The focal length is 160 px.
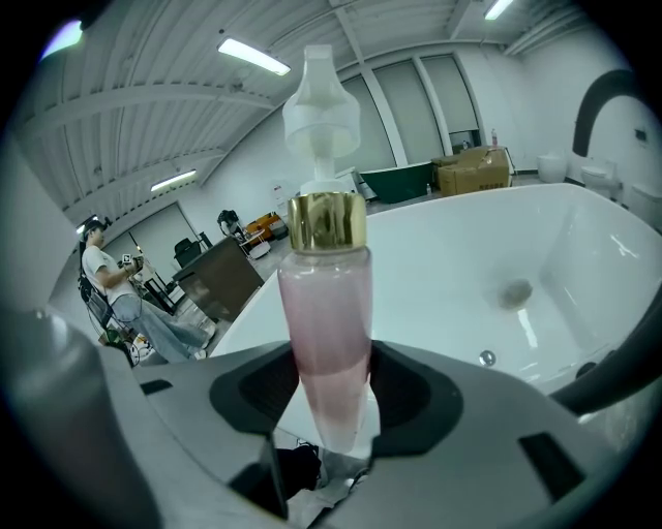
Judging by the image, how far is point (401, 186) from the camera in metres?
2.364

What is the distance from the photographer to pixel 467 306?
0.572 m

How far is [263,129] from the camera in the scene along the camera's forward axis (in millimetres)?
2912

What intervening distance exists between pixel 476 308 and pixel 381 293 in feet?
1.517

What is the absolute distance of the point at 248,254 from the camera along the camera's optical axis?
10.877 ft

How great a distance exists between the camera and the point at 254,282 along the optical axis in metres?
1.460

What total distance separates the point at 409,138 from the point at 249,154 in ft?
12.602

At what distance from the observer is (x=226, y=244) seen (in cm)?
122.3

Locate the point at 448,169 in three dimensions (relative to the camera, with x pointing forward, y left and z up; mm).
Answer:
(1530, -1449, 1212)

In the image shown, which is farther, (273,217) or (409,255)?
(273,217)

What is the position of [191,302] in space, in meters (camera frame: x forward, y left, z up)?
(2.806, 3.230, -0.834)

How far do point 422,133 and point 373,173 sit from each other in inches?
56.04

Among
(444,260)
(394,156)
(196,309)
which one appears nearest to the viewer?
(444,260)

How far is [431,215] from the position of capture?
0.577 meters

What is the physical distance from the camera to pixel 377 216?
66.7 centimetres

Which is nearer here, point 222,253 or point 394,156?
point 222,253

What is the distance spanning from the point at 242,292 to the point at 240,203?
424.9 cm
